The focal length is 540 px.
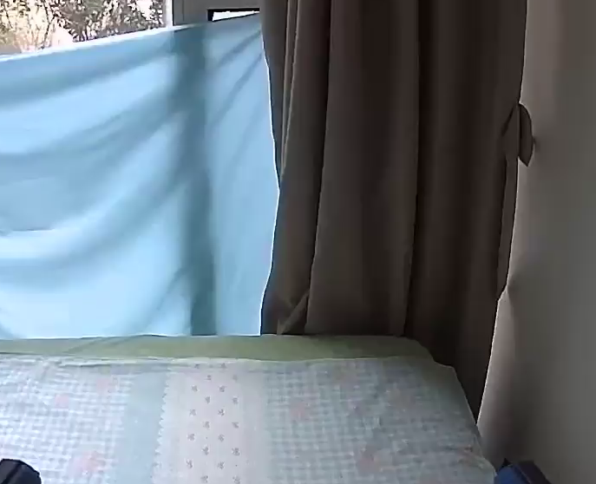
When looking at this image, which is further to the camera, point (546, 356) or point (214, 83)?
point (214, 83)

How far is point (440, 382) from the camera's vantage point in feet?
3.112

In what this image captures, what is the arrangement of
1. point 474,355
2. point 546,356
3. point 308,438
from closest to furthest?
1. point 308,438
2. point 546,356
3. point 474,355

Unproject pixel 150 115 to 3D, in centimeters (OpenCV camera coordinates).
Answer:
(-31.5, -28.2, 110.7)

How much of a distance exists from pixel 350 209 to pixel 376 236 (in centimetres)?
9.3

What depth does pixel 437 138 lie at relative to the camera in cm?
97.1

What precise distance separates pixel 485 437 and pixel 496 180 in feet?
1.874

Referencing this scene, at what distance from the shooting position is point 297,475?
0.725 m

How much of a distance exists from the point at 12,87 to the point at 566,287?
1.202 m

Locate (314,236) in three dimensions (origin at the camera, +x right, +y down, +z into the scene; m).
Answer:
(0.031, -0.011, 1.010)

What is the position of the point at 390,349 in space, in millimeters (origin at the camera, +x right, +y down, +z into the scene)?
(188, 211, 1039)

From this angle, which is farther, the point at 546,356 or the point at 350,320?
the point at 350,320

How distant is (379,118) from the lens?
94.2cm

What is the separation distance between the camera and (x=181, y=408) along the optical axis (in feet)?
2.802

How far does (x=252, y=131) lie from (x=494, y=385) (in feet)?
2.499

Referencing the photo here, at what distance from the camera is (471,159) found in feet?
3.219

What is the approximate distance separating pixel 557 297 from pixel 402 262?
0.326 metres

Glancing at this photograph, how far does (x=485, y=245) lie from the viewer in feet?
3.254

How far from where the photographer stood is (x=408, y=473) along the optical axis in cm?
73.0

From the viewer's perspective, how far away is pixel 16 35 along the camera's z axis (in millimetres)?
1046

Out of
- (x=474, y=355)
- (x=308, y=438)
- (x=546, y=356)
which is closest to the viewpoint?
(x=308, y=438)

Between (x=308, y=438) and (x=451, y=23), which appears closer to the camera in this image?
(x=308, y=438)

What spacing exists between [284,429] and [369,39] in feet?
2.214
